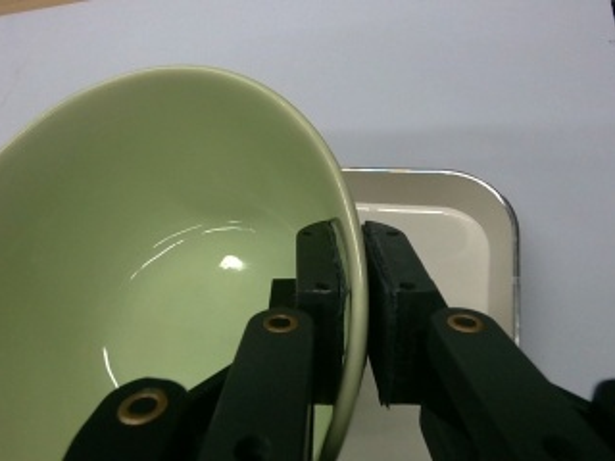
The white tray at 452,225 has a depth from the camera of 18.2 centimeters.
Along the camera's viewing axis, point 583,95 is 19.9 centimeters out.
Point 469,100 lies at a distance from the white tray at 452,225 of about 7.6 centimeters.
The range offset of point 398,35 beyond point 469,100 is 4.0 centimeters.
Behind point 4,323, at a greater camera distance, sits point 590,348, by 4.6 centimeters.
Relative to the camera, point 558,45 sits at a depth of 21.8 centimeters.
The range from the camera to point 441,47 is 24.1 centimeters.
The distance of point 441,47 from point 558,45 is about 6.0 centimeters.
